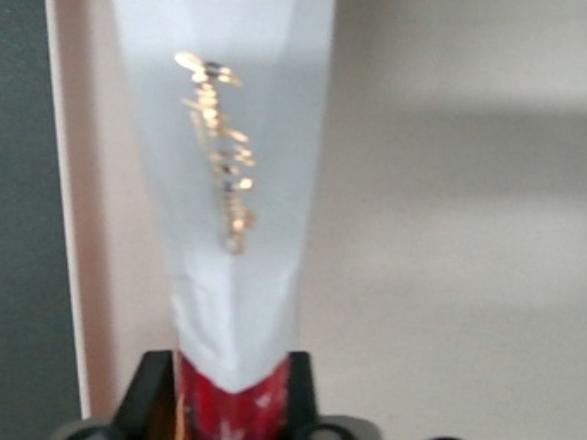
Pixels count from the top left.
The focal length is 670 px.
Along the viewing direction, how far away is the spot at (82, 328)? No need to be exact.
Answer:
Depth: 223 millimetres.
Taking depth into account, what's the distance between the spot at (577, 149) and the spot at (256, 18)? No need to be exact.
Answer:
153 millimetres or so.
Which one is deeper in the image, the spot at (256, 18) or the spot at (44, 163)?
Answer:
The farther one is the spot at (44, 163).
